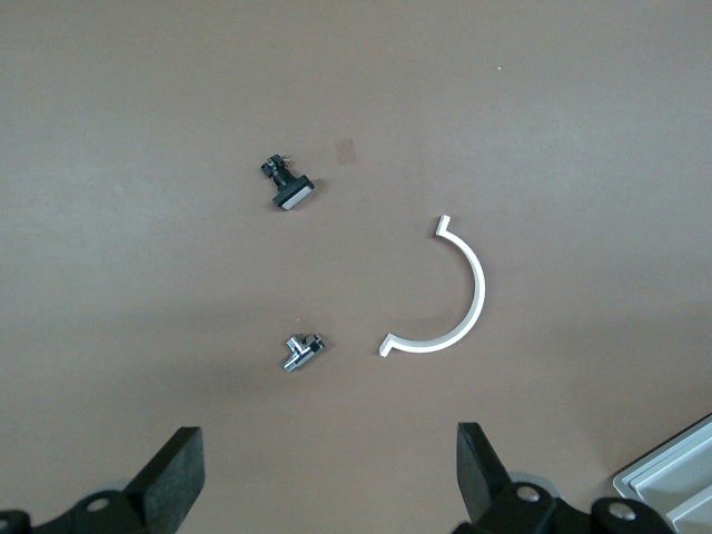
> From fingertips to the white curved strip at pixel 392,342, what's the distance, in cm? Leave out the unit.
39.1
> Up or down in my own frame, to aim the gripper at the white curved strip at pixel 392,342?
down
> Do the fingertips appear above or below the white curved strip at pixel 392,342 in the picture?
below
